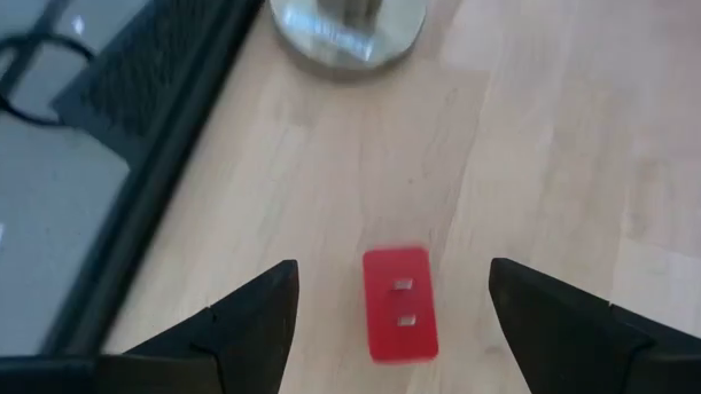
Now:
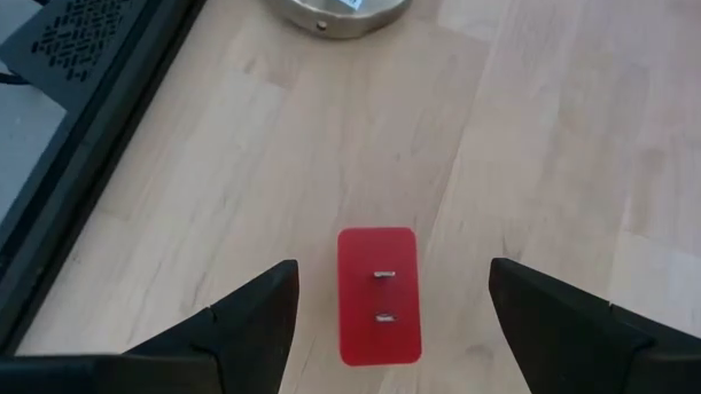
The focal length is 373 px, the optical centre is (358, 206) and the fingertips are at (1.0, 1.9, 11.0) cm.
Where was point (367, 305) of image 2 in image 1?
[390, 312]
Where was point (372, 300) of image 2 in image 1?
[393, 308]
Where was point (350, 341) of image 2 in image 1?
[377, 343]
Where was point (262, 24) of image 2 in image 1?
[286, 73]
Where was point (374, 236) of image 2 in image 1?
[392, 254]
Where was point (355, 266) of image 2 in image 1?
[377, 280]
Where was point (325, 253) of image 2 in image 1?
[352, 269]
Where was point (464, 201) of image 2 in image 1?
[473, 216]
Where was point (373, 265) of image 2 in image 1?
[393, 279]
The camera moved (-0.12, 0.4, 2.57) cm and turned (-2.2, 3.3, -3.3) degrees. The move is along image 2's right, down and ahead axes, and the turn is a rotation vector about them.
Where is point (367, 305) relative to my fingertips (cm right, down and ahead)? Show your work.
Same point in image 1: (390, 312)
Lens distortion: small
With the camera's turn undone = (390, 312) rotated by (2.2, -3.3, 3.3) degrees = (363, 297)
Shift in y = 297 - 305 = -8 px, too small to triangulate
Depth: about 12.1 cm
Right of the camera = (x - centre x) * depth / focal length = (367 - 358) * 12.1 / 373 = 0.3 cm
Down from the camera = (y - centre y) * depth / focal length = (305 - 206) * 12.1 / 373 = 3.2 cm
Offset = (right, down, depth) - fingertips = (0.3, 3.2, 12.1) - (1.0, 1.9, 11.0) = (-0.7, 1.3, 1.1) cm
Between the fingers? maybe
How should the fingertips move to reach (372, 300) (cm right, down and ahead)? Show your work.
Same point in image 1: (393, 308)
Lens distortion: small
With the camera's turn undone = (393, 308) rotated by (2.2, -3.3, 3.3) degrees = (366, 294)
Shift in x = 366 - 372 = -6 px, too small to triangulate
Depth: about 12.2 cm
Right of the camera = (x - centre x) * depth / focal length = (372 - 358) * 12.2 / 373 = 0.5 cm
Down from the camera = (y - centre y) * depth / focal length = (300 - 206) * 12.2 / 373 = 3.1 cm
Offset = (right, down, depth) - fingertips = (0.5, 3.1, 12.2) - (1.0, 1.9, 11.0) = (-0.5, 1.2, 1.2) cm
Between the fingers? maybe
